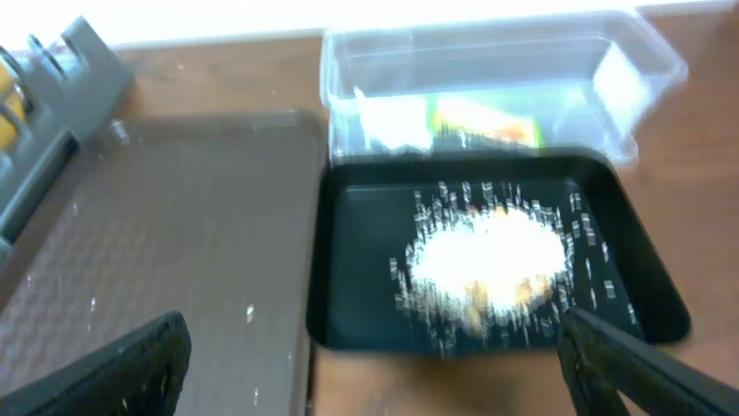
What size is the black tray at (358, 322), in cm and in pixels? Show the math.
Actual size ≈ 27.3 cm
Edge pixels: (315, 261), (653, 246)
Size in the image = √((653 − 315)² + (261 − 246)²) = 338 px
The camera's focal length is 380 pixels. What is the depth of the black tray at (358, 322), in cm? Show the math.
Distance = focal length × actual size / size in the image = 380 × 27.3 / 338 = 30.7 cm
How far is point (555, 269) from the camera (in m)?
0.321
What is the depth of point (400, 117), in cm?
38.4
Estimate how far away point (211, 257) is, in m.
0.354
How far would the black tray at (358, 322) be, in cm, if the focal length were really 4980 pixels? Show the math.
Distance = focal length × actual size / size in the image = 4980 × 27.3 / 338 = 402.2 cm
